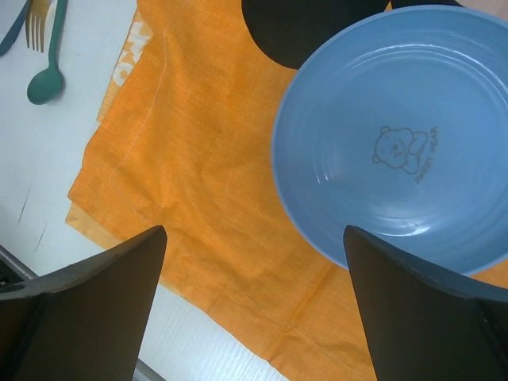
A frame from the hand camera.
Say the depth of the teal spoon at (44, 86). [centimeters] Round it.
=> approximately 34 centimetres
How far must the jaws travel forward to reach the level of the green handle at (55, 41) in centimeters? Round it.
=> approximately 27 centimetres
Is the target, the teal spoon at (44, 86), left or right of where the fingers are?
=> left
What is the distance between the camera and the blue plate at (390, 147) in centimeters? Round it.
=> approximately 25 centimetres
